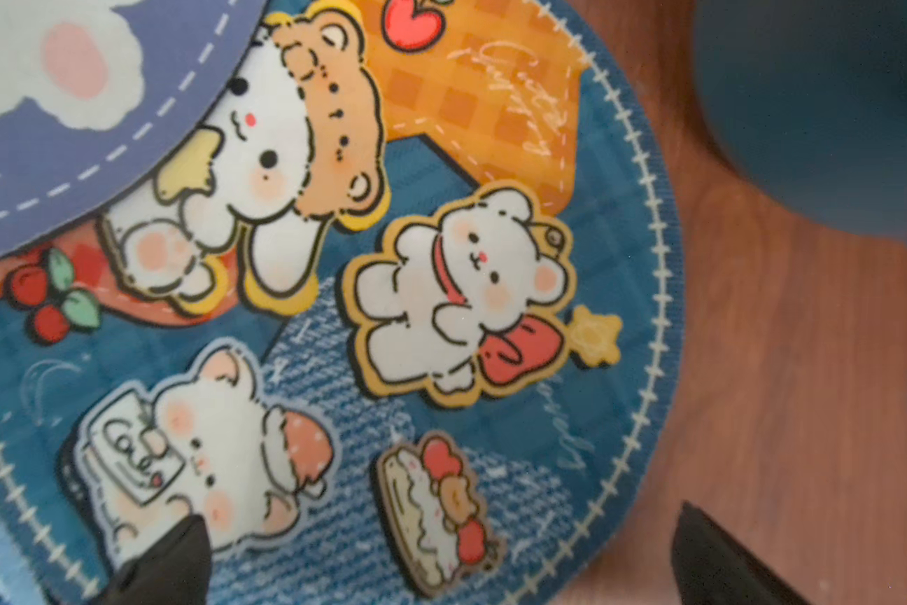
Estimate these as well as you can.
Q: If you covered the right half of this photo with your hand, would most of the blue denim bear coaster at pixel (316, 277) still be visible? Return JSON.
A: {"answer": "yes"}
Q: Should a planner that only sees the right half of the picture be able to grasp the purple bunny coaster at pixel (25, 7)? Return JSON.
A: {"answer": "no"}
